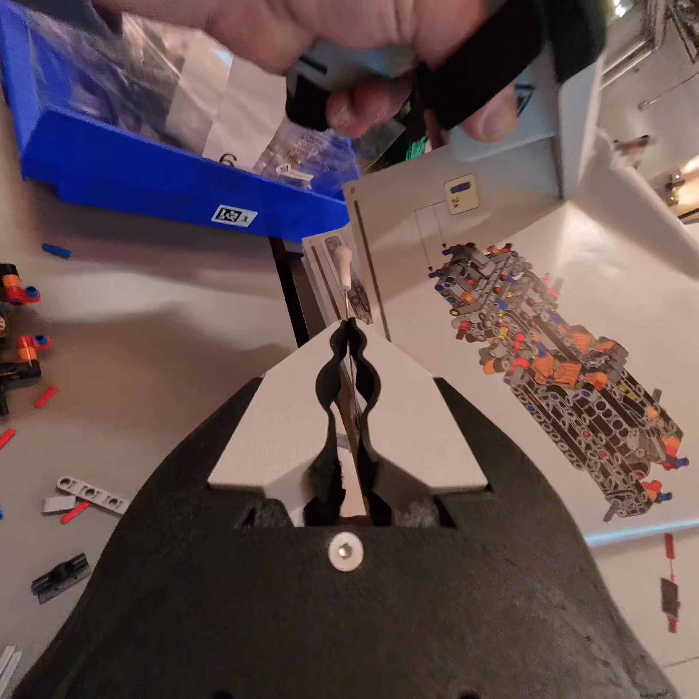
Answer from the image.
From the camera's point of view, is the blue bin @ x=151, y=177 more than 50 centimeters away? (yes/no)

no

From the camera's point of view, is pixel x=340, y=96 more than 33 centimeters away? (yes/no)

no

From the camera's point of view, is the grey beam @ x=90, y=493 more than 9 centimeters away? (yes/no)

yes

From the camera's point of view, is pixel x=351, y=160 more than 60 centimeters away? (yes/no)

no

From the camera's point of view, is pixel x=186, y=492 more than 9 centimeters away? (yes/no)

no

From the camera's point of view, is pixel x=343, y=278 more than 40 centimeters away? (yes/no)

no

